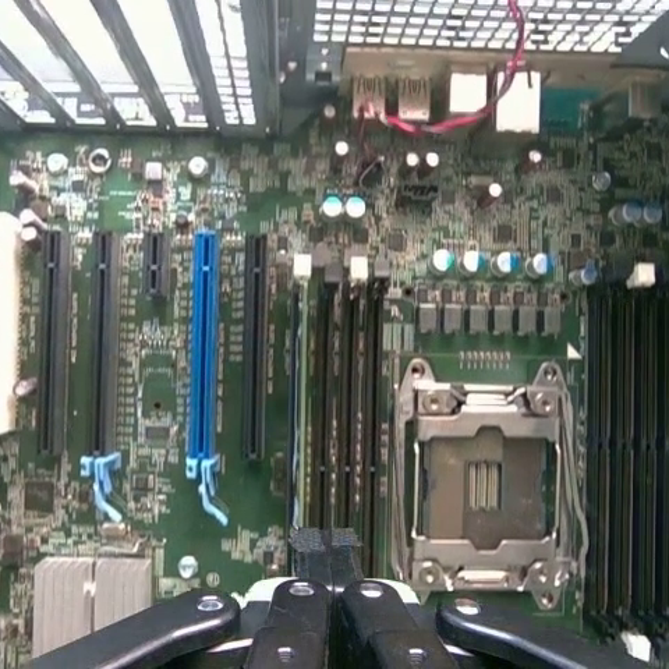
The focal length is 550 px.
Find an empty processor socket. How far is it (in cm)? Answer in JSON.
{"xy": [487, 481], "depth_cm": 22.8}
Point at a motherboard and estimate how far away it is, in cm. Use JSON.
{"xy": [272, 279], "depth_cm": 23.0}
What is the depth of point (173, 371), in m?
0.228
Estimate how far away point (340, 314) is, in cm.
22.8
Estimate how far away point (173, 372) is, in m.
0.228
